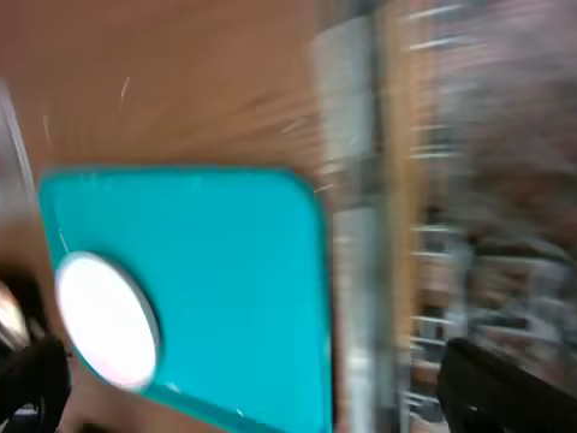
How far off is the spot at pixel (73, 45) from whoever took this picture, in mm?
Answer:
roughly 428 millimeters
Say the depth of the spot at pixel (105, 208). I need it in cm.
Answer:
roughly 47 centimeters
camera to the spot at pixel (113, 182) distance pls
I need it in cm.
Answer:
roughly 45 centimeters
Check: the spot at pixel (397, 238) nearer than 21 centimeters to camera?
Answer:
no
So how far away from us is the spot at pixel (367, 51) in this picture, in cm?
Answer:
roughly 29 centimeters
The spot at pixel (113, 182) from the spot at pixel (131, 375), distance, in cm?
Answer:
roughly 27 centimeters
